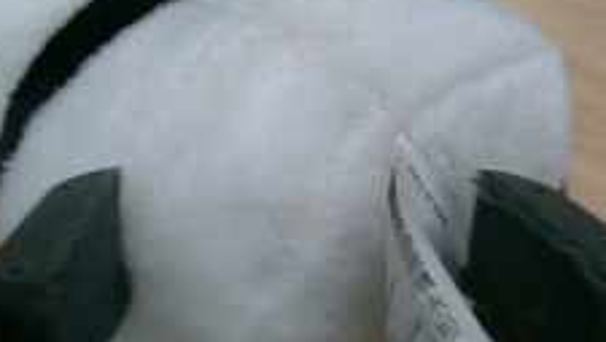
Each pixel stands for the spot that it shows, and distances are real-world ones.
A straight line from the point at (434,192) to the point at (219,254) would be 3.6 centimeters long.
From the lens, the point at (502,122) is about 11.3 centimeters away.
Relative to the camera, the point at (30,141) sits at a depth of 11.9 centimeters.
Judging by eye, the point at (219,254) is 9.7 centimeters from the camera.
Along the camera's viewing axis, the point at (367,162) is 9.9 centimeters out.
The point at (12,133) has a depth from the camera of 12.5 centimeters.
